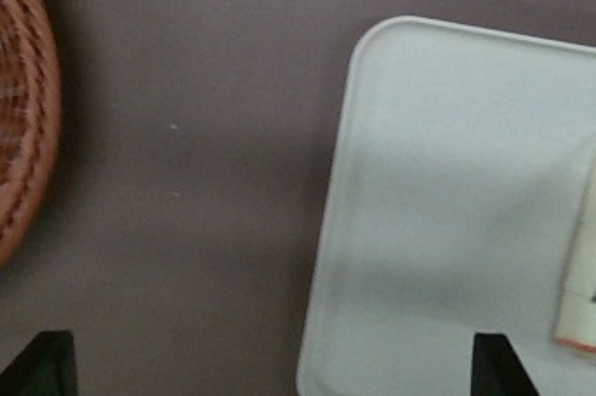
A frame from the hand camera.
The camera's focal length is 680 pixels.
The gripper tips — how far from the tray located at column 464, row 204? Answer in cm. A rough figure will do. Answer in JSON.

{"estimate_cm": 27}

